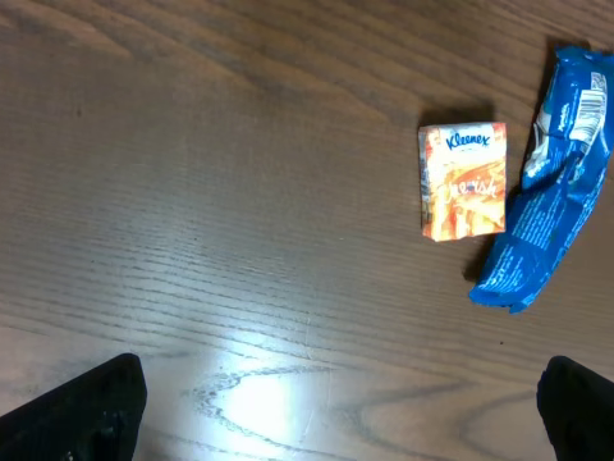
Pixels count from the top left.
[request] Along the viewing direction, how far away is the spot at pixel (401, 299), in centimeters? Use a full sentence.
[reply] Along the camera's viewing axis, the spot at pixel (401, 299) is 30.5 centimeters out.
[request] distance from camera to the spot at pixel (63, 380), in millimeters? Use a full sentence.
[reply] From where the picture was taken, the spot at pixel (63, 380) is about 289 millimeters away.
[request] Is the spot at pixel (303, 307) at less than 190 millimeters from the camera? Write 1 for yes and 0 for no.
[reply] 0
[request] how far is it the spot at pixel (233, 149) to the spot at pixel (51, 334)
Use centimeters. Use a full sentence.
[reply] Measured point to point, the spot at pixel (233, 149) and the spot at pixel (51, 334) are 16.9 centimeters apart.
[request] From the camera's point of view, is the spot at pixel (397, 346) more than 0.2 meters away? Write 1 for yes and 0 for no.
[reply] 1
